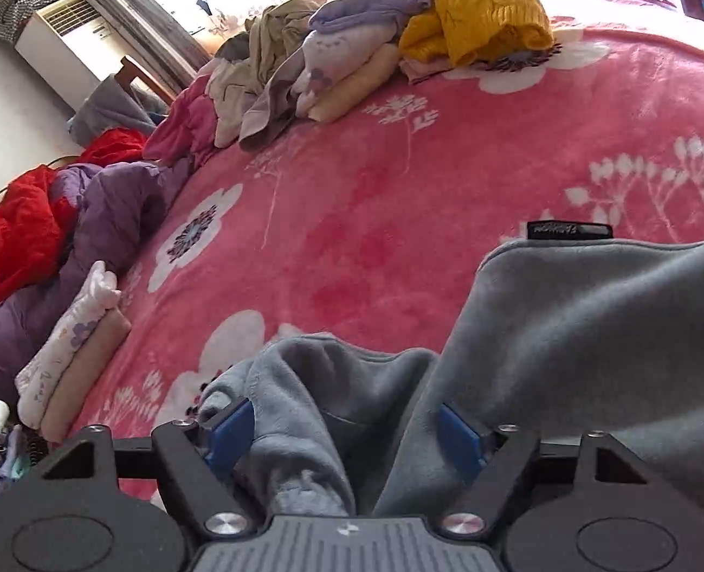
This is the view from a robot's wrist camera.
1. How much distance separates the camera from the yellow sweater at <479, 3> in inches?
about 16 in
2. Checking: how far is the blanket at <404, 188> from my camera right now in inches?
about 15 in
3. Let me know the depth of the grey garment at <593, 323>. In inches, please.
about 5 in
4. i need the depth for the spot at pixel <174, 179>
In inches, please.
about 39 in
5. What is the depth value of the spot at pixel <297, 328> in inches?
about 13 in
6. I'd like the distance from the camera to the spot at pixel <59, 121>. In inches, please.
about 63 in
